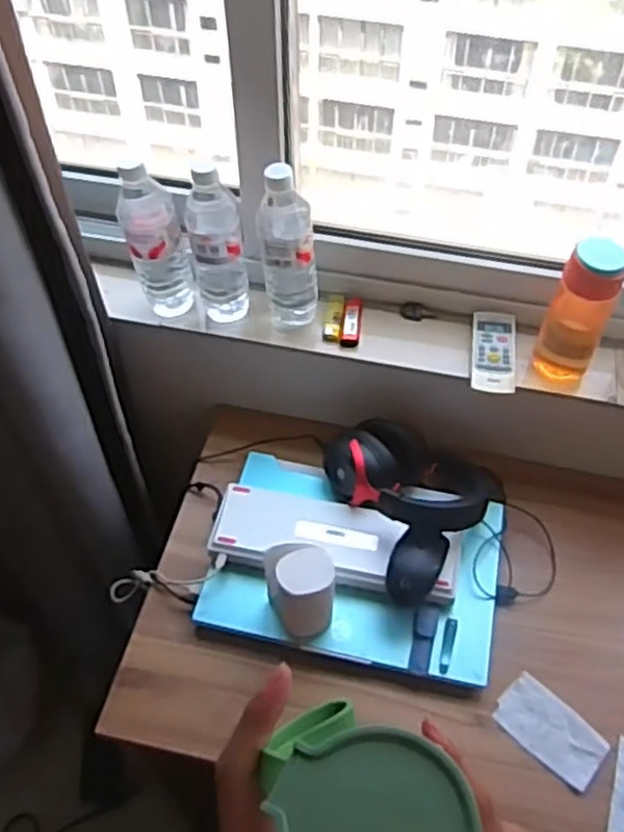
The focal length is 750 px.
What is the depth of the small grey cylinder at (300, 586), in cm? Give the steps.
Endpoints: (300, 542), (300, 641)
Actual size ≈ 11.3 cm
Size in pixels = 641 - 542 = 99 px
Depth = focal length · actual size / size in pixels = 750 · 11.3 / 99 = 85.6 cm
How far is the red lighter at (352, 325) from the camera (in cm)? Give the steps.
Endpoints: (355, 298), (348, 348)
Actual size ≈ 6.8 cm
Size in pixels = √((355 - 348)² + (348 - 298)²) = 50 px
Depth = focal length · actual size / size in pixels = 750 · 6.8 / 50 = 102.0 cm
